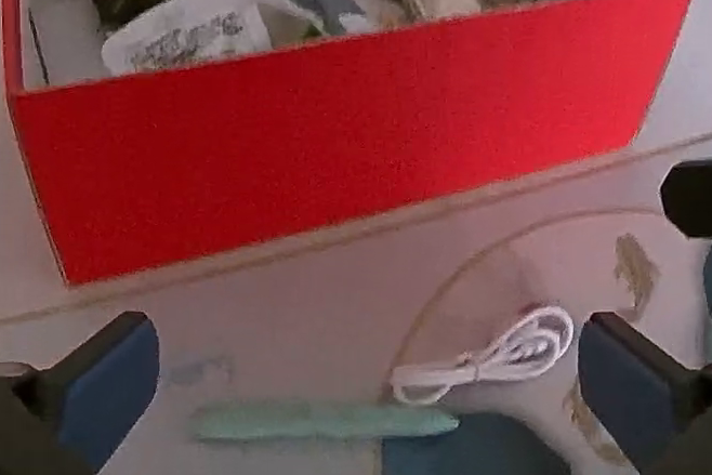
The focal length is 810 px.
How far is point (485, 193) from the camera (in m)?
0.363
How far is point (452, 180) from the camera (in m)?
0.351
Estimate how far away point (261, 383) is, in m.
0.288
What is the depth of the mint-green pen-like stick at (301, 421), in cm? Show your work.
Real span ≈ 9.5 cm
Edge pixels: (190, 424), (458, 417)
Span in pixels = √((458 − 190)² + (424 − 417)²) = 268 px
Depth = focal length × real span ÷ span in pixels = 810 × 9.5 ÷ 268 = 28.7 cm
